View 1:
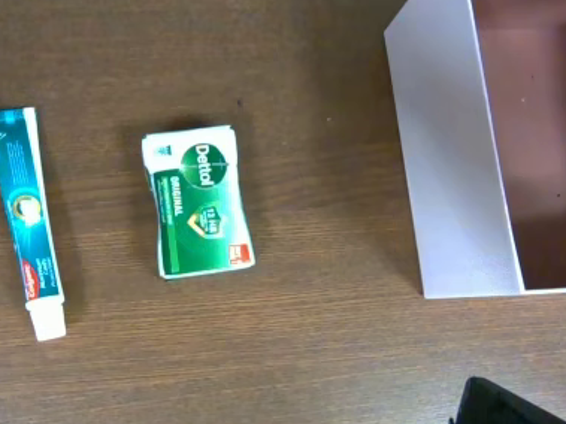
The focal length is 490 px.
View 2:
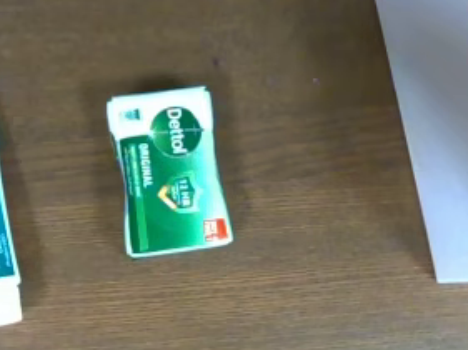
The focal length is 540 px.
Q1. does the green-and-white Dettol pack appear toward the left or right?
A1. left

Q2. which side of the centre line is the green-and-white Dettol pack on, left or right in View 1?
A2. left

